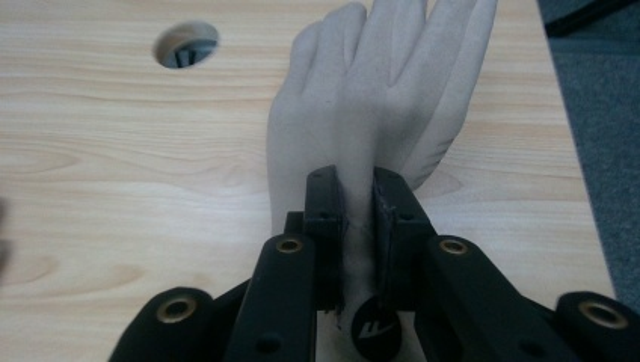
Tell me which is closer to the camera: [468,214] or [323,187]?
[323,187]

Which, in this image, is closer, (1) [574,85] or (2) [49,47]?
(2) [49,47]

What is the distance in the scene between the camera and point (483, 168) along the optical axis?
17.8 cm

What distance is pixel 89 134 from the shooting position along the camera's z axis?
0.21 meters

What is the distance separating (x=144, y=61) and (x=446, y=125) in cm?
22.4

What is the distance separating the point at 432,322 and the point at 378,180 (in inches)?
1.69

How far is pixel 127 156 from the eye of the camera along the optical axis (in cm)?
20.3

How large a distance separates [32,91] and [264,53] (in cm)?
17.2

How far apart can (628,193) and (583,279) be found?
879 mm

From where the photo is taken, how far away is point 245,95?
0.708 ft

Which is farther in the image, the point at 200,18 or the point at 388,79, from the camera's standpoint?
the point at 200,18

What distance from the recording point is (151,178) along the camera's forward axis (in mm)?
194

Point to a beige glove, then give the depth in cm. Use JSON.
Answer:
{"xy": [378, 97], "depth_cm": 11.7}

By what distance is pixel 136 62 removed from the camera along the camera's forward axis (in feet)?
0.79

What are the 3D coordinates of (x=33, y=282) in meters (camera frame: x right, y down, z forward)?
(-0.151, 0.054, 0.172)

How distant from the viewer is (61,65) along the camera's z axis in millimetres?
247

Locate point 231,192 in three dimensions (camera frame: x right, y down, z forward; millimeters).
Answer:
(-49, 7, 185)

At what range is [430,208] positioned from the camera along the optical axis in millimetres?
170
